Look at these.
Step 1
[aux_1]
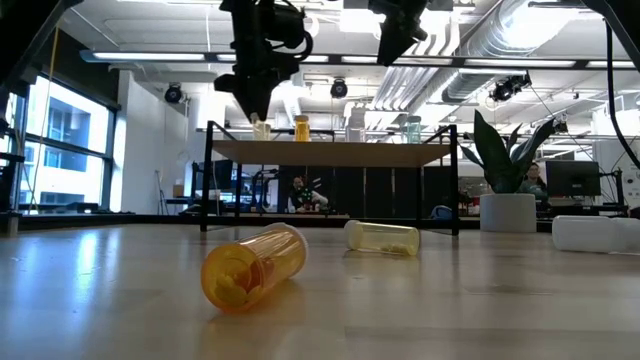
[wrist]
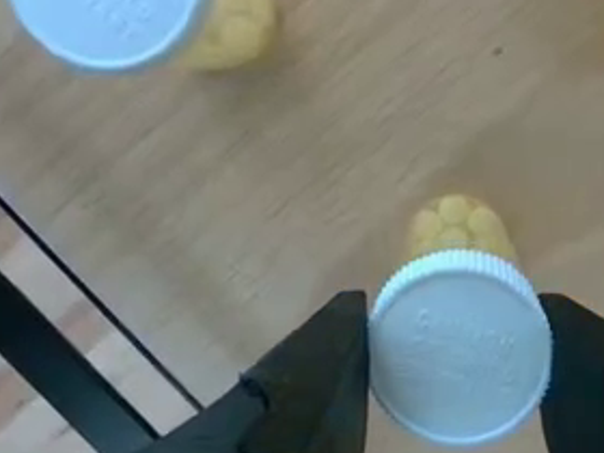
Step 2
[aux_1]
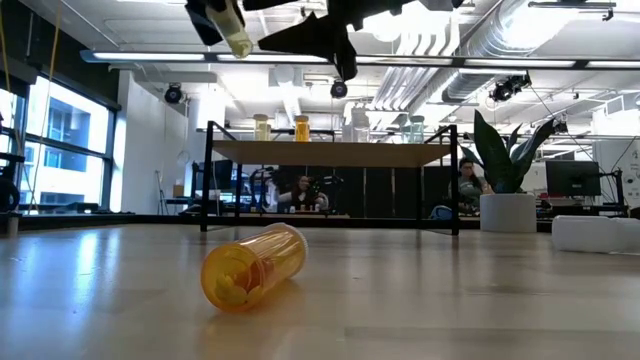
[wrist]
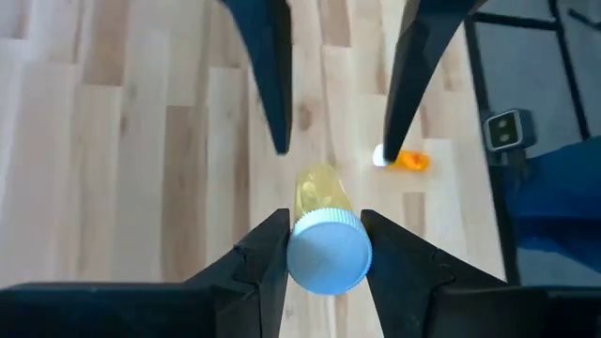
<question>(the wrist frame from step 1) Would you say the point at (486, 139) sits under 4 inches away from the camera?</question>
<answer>no</answer>
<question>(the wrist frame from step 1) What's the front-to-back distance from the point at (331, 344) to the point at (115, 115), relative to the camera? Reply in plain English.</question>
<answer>Measured from the camera, the point at (115, 115) sits behind the point at (331, 344) by 3 inches.</answer>
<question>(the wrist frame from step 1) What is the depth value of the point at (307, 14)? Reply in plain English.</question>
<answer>Measured from the camera, the point at (307, 14) is 6 inches away.</answer>
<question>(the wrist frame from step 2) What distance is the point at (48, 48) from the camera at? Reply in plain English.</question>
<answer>The point at (48, 48) is at a depth of 12 inches.</answer>
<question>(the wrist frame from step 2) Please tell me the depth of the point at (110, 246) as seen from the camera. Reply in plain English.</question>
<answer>The distance between the lens and the point at (110, 246) is 11 inches.</answer>
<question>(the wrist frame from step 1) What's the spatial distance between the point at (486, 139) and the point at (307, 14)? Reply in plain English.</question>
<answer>The point at (307, 14) lies at a distance from the point at (486, 139) of about 2 inches.</answer>
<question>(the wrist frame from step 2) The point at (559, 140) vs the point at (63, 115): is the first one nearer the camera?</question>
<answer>no</answer>
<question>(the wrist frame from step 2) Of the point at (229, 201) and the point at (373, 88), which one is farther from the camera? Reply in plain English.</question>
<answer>Comparing the point at (373, 88) with the point at (229, 201), the object at greater depth is the point at (373, 88).</answer>
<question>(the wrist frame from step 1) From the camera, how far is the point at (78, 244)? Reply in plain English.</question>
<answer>The point at (78, 244) is at a depth of 7 inches.</answer>
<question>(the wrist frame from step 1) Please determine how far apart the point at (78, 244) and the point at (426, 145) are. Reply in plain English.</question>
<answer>Measured in 3D, the distance from the point at (78, 244) to the point at (426, 145) is 3 inches.</answer>
